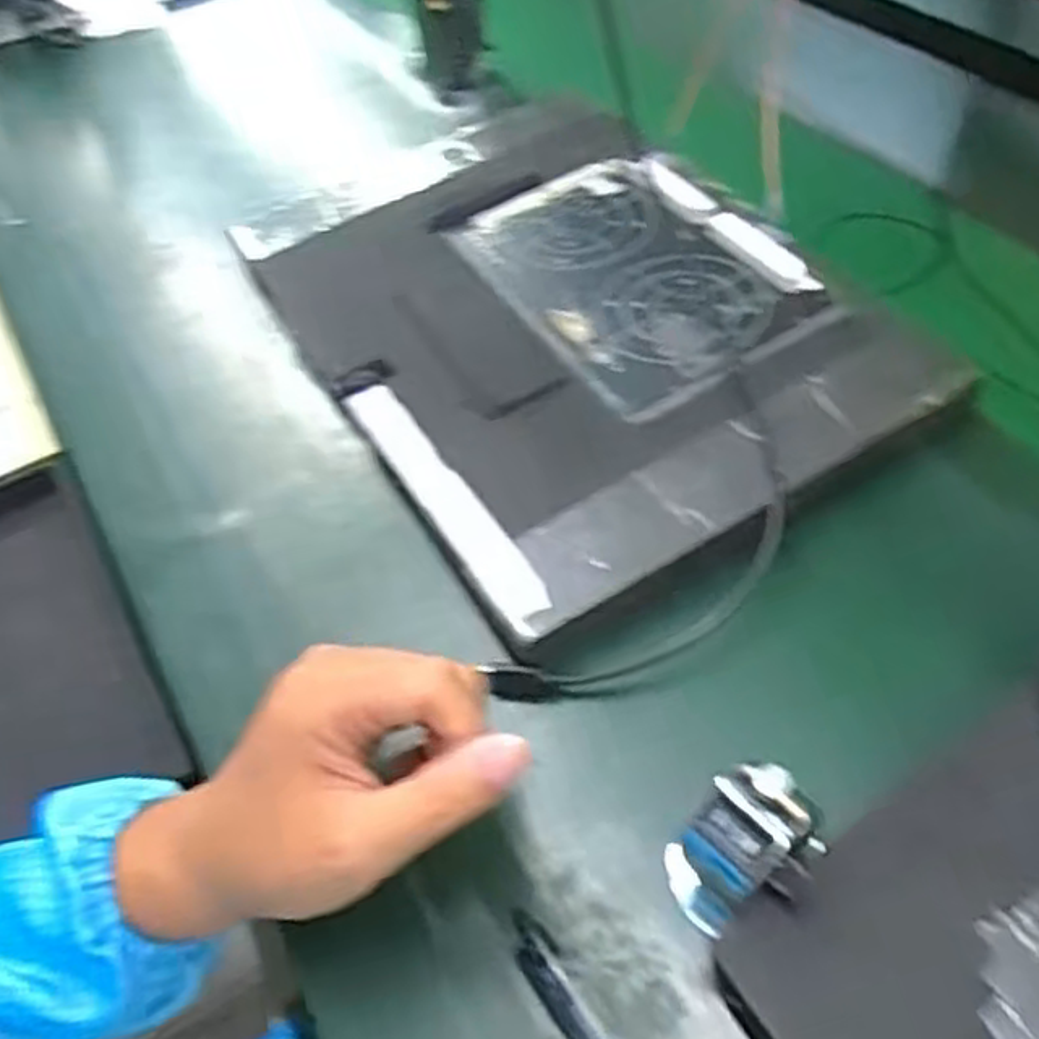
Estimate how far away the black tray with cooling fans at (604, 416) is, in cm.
57.2
